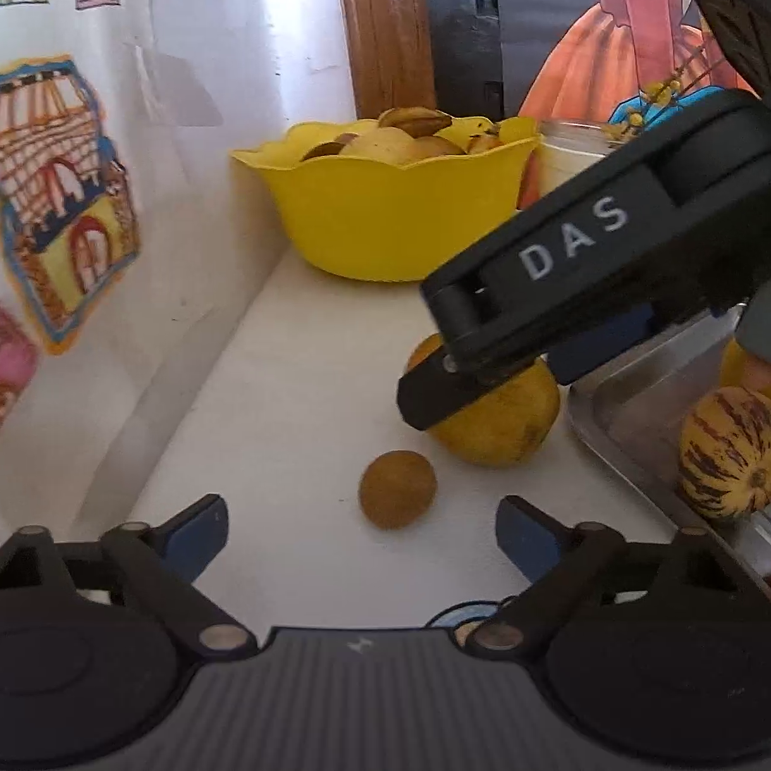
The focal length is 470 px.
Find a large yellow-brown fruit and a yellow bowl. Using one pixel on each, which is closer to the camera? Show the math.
Large yellow-brown fruit: pixel (499, 429), depth ≈ 15.4 cm
Yellow bowl: pixel (358, 218), depth ≈ 25.3 cm
Comparison: 15.4 < 25.3
Closer: large yellow-brown fruit
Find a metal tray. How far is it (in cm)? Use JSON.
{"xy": [626, 409], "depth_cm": 19.3}
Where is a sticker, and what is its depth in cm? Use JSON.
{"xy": [67, 229], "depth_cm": 13.4}
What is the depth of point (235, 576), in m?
0.150
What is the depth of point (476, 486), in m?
0.175
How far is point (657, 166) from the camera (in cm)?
6.4
